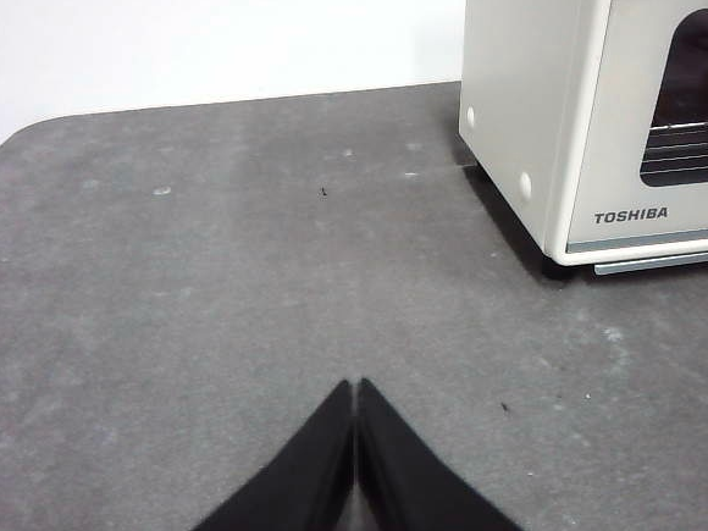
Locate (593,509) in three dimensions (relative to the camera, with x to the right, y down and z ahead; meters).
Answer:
(0.097, 0.098, 0.225)

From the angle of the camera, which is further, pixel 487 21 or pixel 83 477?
pixel 487 21

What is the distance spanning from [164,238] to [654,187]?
0.333 meters

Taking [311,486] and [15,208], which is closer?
[311,486]

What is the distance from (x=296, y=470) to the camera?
3.24 inches

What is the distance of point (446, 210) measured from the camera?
0.439 meters

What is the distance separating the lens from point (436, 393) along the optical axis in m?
0.281

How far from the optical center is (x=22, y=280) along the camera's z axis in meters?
0.389

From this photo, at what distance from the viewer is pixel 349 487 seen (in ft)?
0.360

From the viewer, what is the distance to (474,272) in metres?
0.365

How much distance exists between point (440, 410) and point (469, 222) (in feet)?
0.612

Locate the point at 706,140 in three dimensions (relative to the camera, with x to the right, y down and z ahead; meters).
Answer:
(0.184, -0.065, 0.290)

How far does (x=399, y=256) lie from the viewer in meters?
0.386

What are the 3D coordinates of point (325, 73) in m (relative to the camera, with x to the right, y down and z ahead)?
(-0.036, -0.242, 0.698)

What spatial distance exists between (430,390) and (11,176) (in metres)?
0.484

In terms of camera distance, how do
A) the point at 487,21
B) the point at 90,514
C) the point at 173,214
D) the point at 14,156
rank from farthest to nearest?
the point at 14,156
the point at 173,214
the point at 487,21
the point at 90,514

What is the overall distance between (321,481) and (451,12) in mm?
702

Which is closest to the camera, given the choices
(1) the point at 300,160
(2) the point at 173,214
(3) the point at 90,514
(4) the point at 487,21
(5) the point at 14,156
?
(3) the point at 90,514

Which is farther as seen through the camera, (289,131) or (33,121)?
(33,121)

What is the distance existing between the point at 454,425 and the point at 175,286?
209mm

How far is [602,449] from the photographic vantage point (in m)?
0.248

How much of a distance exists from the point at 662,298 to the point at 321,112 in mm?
441

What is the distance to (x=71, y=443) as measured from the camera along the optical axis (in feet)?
0.879
